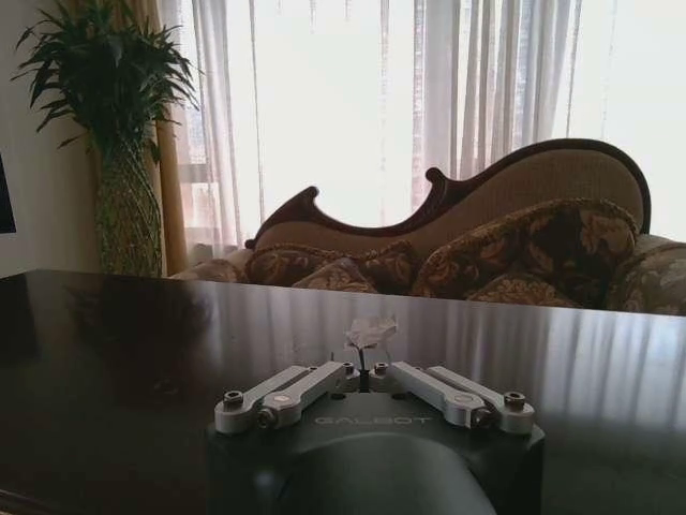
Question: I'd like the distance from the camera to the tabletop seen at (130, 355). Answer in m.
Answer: Looks like 0.45 m.

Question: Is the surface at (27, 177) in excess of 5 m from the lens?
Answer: No.

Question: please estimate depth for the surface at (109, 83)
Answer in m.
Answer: The surface at (109, 83) sits about 1.82 m away.

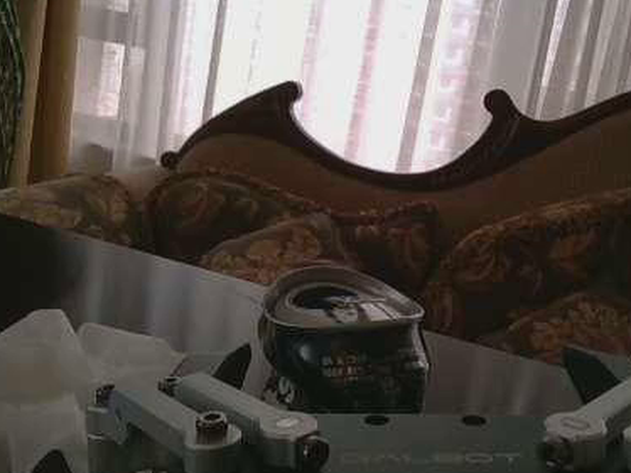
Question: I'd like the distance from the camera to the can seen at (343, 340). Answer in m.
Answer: Looks like 0.20 m.

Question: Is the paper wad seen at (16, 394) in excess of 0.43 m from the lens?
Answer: No.

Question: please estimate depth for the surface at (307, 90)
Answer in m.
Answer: The surface at (307, 90) sits about 2.33 m away.

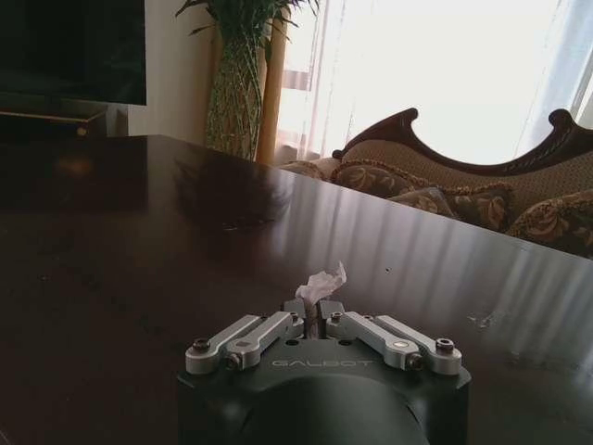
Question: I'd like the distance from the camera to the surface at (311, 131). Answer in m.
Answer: Looks like 2.56 m.

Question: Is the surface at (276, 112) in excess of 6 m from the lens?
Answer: No.

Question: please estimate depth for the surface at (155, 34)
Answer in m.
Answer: The surface at (155, 34) sits about 2.30 m away.

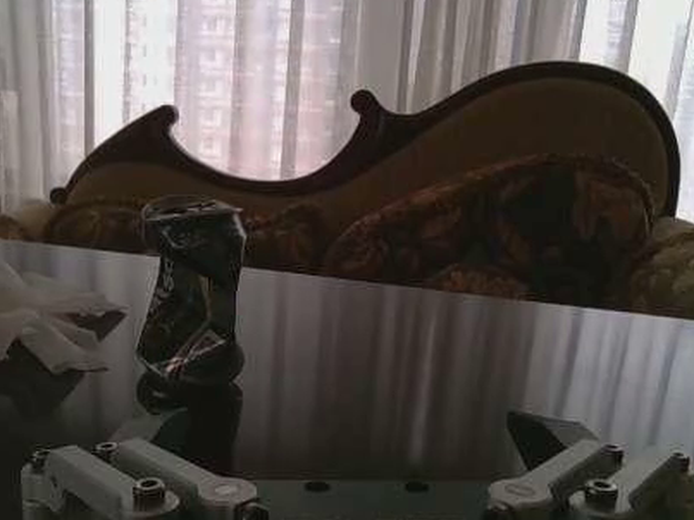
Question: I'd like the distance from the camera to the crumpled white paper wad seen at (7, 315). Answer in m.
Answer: Looks like 0.38 m.

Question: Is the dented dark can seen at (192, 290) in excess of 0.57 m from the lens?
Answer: No.

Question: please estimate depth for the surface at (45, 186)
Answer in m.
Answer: The surface at (45, 186) sits about 2.55 m away.

